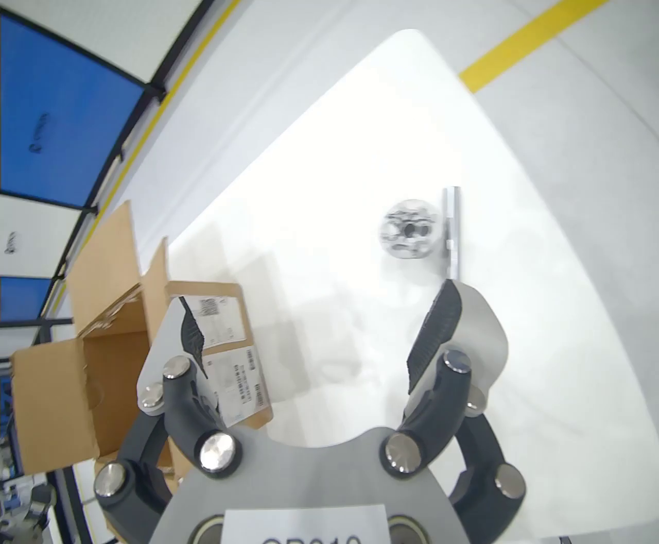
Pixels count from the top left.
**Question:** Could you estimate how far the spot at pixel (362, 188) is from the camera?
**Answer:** 33.4 centimetres

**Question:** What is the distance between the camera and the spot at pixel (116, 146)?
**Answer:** 201.3 centimetres

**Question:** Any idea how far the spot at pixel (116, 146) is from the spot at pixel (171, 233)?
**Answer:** 109.2 centimetres

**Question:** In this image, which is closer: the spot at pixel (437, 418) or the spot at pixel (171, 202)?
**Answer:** The spot at pixel (437, 418)

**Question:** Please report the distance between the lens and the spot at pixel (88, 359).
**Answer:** 43.2 centimetres

